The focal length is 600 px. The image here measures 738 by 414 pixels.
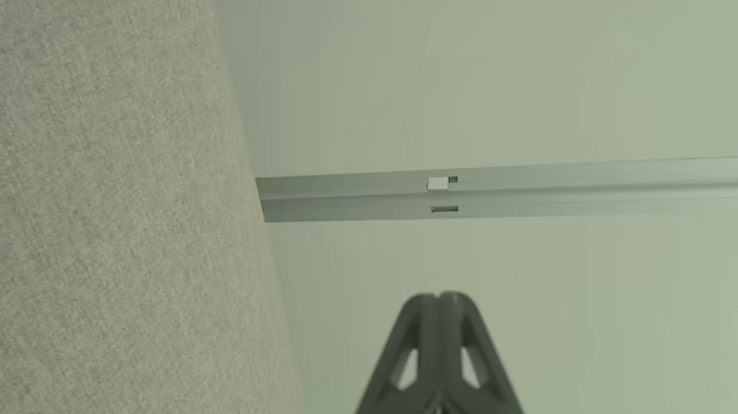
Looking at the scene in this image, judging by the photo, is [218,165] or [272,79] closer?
[218,165]

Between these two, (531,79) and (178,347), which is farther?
(531,79)

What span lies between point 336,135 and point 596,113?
300mm

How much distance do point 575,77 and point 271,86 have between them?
34.1 cm

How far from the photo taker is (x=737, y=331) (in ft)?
2.452

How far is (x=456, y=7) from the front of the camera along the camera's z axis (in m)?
0.648

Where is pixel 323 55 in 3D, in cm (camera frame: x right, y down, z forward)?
(-4.7, -16.7, 69.1)

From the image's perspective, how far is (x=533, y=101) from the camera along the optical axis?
675mm

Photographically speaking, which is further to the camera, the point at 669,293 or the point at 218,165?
the point at 669,293

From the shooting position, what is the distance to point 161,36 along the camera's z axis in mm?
300

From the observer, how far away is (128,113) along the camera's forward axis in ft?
0.863

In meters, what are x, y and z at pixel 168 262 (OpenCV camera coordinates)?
(-0.091, 0.026, 0.284)

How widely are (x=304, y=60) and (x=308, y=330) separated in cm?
37.9

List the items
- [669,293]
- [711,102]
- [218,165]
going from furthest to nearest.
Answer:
[669,293] > [711,102] > [218,165]

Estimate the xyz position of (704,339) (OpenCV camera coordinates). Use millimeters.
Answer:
(458, 178, 761)

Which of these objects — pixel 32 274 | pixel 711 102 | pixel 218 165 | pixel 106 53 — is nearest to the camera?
pixel 32 274

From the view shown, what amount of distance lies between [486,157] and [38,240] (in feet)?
1.868

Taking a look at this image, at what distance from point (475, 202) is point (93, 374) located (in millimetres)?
568

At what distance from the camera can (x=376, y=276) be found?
0.811 metres

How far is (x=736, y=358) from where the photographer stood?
763mm

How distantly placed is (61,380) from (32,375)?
0.014m

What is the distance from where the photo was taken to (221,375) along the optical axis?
0.330 m

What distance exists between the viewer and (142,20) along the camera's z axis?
0.933 ft
